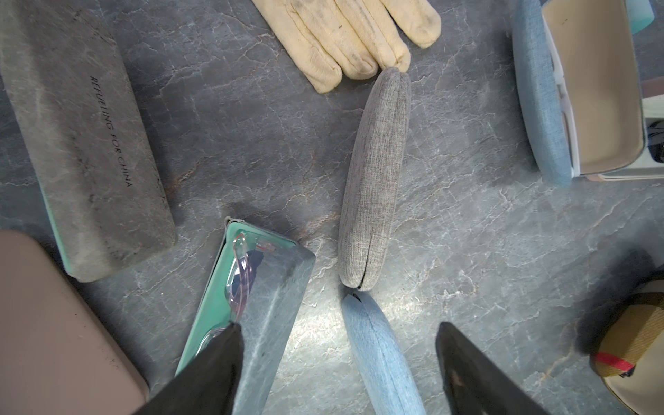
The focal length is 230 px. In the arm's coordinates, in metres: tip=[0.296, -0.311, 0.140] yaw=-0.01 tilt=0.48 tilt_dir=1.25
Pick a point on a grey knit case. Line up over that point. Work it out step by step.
Grey knit case: at (372, 183)
Where the gripper would land: (313, 260)
Offset right in the picture ~ 0.036 m
Offset up in the picture ~ 0.063 m
Picture right, in the arm's axes = (cos(yaw), sin(yaw)) = (cos(-0.01), sin(-0.01)) = (1.000, -0.010)
Picture up, in the arm's axes = (-sin(yaw), cos(yaw)) = (0.010, 1.000)
Move = offset right * picture right + offset up * picture up = 0.036 * (1.000, -0.010) + 0.063 * (0.010, 1.000) = (0.037, 0.063) m
New position = tip + move = (0.296, -0.311) + (0.037, 0.063) = (0.333, -0.248) m
Length of the move = sqrt(0.037**2 + 0.063**2) = 0.073 m
Already lined up (within 0.02 m)? 0.073 >= 0.02, so no
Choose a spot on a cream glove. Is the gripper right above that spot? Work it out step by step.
Cream glove: at (335, 36)
Where the gripper would land: (313, 260)
Offset right in the picture ~ 0.019 m
Offset up in the picture ~ 0.184 m
Picture right, in the arm's axes = (cos(yaw), sin(yaw)) = (cos(-0.01), sin(-0.01)) = (1.000, -0.010)
Picture up, in the arm's axes = (-sin(yaw), cos(yaw)) = (0.010, 1.000)
Move = offset right * picture right + offset up * picture up = 0.019 * (1.000, -0.010) + 0.184 * (0.010, 1.000) = (0.021, 0.184) m
New position = tip + move = (0.296, -0.311) + (0.021, 0.184) = (0.317, -0.127) m
Length of the move = sqrt(0.021**2 + 0.184**2) = 0.185 m
Lined up (within 0.02 m)? 0.185 >= 0.02, so no
